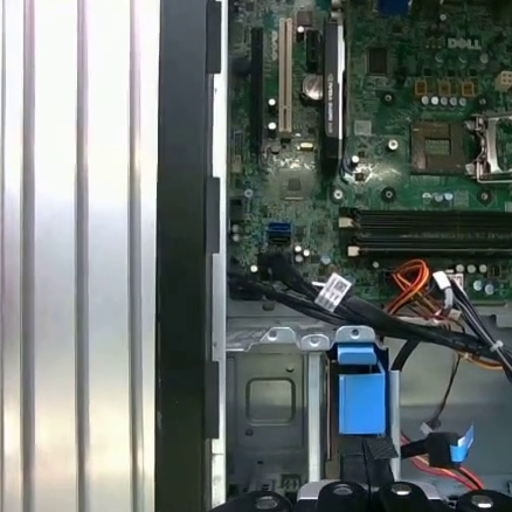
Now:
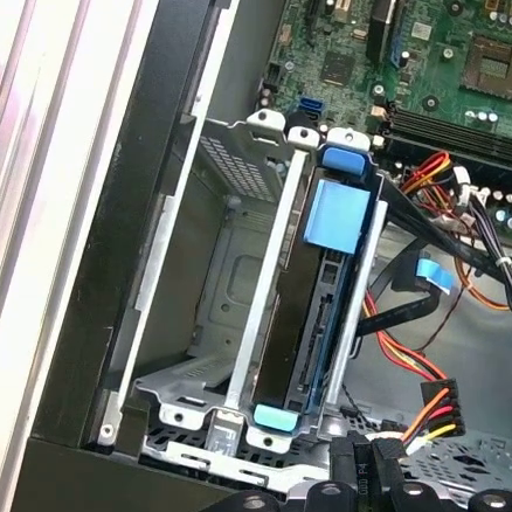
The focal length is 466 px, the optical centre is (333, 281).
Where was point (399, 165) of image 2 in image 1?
[376, 265]
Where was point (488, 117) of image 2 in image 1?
[444, 197]
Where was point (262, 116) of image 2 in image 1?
[272, 334]
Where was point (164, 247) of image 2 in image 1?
[222, 484]
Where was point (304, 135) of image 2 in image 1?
[315, 341]
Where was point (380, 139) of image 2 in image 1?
[354, 249]
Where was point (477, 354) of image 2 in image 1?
[485, 407]
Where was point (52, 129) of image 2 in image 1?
[31, 305]
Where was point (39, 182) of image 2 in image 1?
[33, 360]
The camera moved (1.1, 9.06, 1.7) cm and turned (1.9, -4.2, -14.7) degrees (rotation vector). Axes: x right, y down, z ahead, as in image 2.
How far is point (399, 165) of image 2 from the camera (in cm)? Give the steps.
In image 1: (376, 265)
Lens distortion: small
With the camera's turn undone = (376, 265) rotated by (-1.9, 4.2, 14.7) degrees = (411, 296)
Shift in y = 296 - 165 = 131 px
Pixels from centre = 296 - 281 = 15 px
Depth = (focal length * move down - pixels from centre * move ahead) / shift = (466 * 9.06 - 15 * 1.7) / 131 = (4221.96 - 25.5) / 131 = 4196.46 / 131 = 32.0 cm
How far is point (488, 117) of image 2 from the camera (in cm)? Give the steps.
In image 1: (444, 197)
Lens distortion: small
With the camera's turn undone = (444, 197) rotated by (-1.9, 4.2, 14.7) degrees = (496, 247)
Shift in y = 247 - 117 = 130 px
Pixels from centre = 247 - 281 = -34 px
Depth = (focal length * move down - pixels from centre * move ahead) / shift = (466 * 9.06 - (-34) * 1.7) / 130 = (4221.96 - (-57.8)) / 130 = 4279.76 / 130 = 32.9 cm
